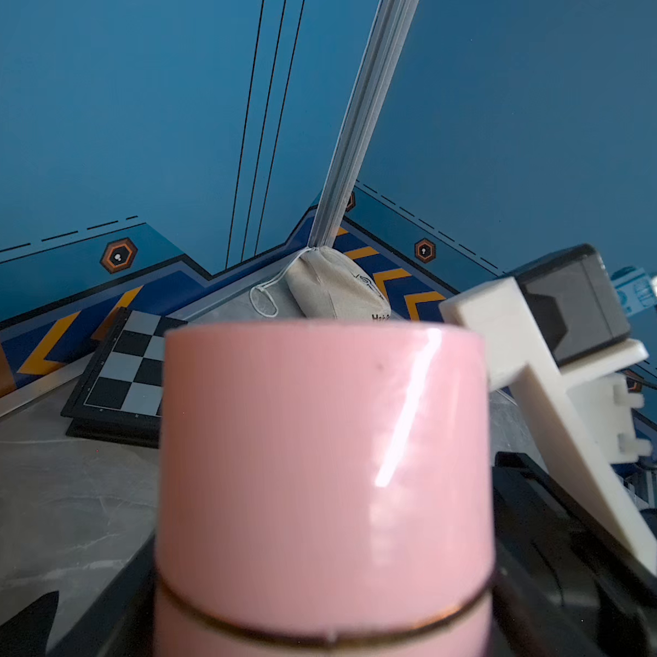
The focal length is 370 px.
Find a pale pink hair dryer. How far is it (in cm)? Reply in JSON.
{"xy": [327, 518], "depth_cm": 5.7}
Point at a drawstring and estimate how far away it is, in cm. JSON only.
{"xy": [257, 288], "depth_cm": 65.1}
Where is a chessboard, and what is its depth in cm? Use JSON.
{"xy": [111, 407], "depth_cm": 39.3}
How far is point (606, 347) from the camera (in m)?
0.121
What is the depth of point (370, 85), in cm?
63.5
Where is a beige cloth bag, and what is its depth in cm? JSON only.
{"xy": [334, 290], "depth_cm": 61.3}
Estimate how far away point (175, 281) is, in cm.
55.4
